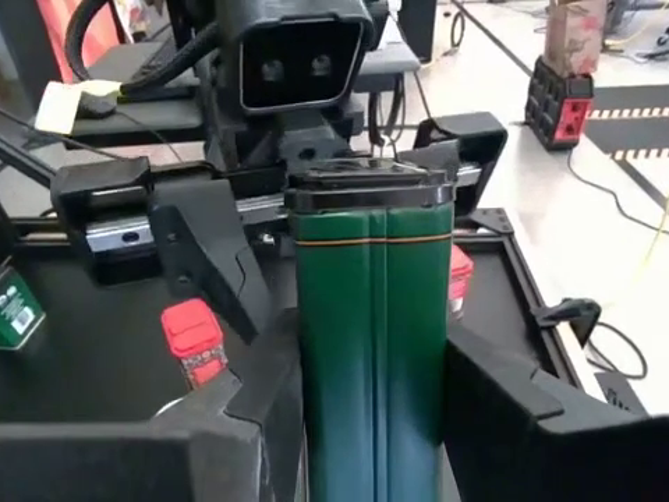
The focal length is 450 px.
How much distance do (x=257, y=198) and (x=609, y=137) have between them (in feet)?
11.084

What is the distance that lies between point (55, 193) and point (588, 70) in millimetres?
3375

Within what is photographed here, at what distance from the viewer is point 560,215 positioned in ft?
7.645

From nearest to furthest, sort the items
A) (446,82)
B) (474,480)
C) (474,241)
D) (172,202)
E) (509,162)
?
(474,480), (172,202), (474,241), (509,162), (446,82)

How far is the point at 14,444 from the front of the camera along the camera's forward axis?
0.034 meters

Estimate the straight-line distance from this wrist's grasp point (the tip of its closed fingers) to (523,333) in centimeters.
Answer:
47.9

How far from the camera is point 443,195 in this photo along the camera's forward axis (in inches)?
3.29

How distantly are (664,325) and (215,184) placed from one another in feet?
6.631

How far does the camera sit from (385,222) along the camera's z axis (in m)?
0.082

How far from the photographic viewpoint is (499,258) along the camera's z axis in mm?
636

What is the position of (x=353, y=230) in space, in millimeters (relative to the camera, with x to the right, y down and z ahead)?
(3, -4, 82)

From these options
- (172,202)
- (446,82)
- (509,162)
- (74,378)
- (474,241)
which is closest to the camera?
(172,202)

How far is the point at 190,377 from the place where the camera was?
43.4 centimetres

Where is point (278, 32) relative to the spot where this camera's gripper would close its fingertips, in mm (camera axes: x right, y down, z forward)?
(-27, -95, 47)

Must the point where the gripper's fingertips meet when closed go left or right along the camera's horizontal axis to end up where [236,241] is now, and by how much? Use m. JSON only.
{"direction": "left", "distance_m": 0.042}

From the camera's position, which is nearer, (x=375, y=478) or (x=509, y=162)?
(x=375, y=478)

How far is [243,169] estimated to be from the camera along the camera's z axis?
18.4 centimetres

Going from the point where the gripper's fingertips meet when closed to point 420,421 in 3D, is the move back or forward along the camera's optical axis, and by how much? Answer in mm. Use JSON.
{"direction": "back", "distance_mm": 21}

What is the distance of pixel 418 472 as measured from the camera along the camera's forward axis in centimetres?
8.9

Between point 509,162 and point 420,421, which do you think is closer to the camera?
point 420,421

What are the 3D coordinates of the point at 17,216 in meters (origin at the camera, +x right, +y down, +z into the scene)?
(-0.506, -0.055, 0.697)

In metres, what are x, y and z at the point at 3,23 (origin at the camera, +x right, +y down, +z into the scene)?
(-1.852, -1.274, 2.441)

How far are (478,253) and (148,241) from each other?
544 millimetres

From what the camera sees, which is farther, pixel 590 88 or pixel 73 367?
pixel 590 88

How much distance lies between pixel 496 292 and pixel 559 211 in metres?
2.039

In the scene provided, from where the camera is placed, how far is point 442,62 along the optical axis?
4.128 metres

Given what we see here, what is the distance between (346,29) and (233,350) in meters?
0.424
